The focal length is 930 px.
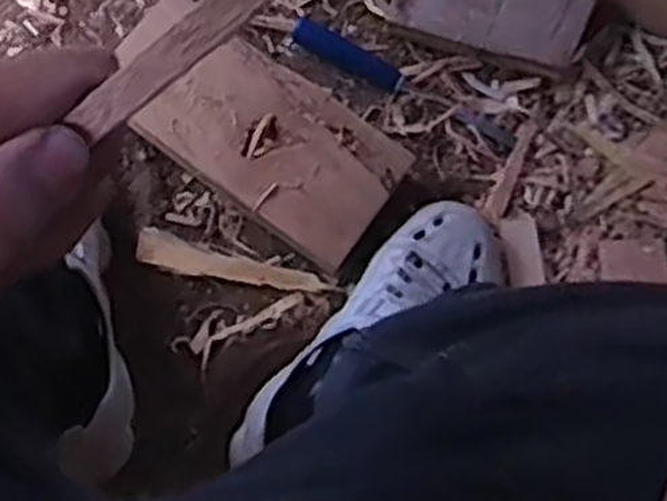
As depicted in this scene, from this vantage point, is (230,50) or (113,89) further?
(230,50)

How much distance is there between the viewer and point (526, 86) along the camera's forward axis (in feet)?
2.819

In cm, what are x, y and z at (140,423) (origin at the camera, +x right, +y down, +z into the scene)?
(-15.6, 13.7, 75.6)

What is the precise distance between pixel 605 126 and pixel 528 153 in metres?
0.073

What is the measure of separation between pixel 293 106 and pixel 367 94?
0.318 feet

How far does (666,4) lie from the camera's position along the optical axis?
2.814ft

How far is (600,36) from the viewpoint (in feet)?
2.854

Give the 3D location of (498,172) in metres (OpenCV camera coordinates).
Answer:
(0.145, -0.071, 0.838)

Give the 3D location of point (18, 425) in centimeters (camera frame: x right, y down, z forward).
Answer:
(-21.7, 11.9, 64.2)

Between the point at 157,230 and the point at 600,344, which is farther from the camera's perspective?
the point at 157,230

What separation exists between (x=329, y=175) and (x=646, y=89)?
0.315 meters

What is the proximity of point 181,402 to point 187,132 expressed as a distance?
8.73 inches

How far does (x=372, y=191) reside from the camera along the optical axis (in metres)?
0.770

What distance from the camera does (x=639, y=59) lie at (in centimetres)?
86.5

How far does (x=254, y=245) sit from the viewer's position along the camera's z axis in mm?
812

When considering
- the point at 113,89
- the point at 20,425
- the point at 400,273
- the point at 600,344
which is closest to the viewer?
the point at 113,89

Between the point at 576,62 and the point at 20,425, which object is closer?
the point at 20,425

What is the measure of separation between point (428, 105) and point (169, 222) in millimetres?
257

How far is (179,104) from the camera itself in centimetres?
77.5

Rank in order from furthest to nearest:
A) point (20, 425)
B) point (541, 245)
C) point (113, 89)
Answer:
point (541, 245) → point (20, 425) → point (113, 89)

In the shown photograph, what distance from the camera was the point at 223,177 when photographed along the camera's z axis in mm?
771

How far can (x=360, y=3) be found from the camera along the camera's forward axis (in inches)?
33.56

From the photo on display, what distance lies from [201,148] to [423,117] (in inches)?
8.16
